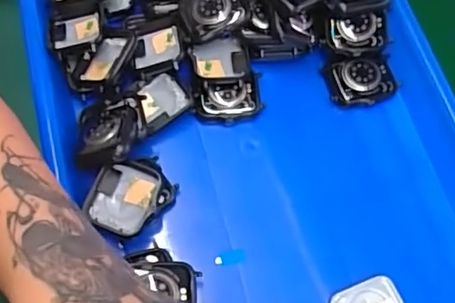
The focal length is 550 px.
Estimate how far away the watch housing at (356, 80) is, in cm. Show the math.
Edges: (325, 80), (396, 80)
Real size: about 4.7 cm
Size in the image = 396 - 325 = 71 px
Distance = focal length * real size / size in the image = 550 * 4.7 / 71 = 36.4 cm
